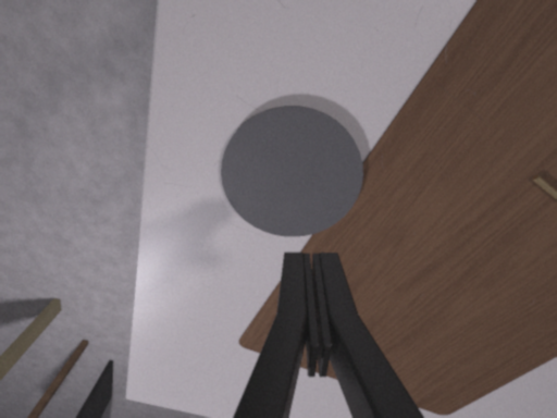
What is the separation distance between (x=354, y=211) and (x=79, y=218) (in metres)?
1.602

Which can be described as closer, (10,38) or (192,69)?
(192,69)

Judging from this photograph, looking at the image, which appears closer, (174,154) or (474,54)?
(474,54)

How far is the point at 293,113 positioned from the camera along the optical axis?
0.181 metres

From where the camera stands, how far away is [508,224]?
21.8 centimetres

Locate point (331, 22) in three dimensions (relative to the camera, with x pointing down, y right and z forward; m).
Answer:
(-0.105, 0.030, 0.159)

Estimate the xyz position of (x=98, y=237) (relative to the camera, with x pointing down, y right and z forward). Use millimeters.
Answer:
(151, -944, 1482)

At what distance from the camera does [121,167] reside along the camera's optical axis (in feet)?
4.132

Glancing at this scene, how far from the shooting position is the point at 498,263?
238mm

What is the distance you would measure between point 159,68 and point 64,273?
1927 mm

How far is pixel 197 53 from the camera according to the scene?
0.172 meters

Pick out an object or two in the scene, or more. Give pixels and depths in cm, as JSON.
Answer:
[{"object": "coaster", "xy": [292, 171], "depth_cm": 20.2}]

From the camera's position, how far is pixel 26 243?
1534 mm

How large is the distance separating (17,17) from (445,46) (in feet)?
4.648

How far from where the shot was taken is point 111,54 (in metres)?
1.027

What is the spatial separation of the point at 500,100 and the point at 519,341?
0.255m

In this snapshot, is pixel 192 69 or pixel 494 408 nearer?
pixel 192 69

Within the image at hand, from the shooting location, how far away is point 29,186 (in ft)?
4.406
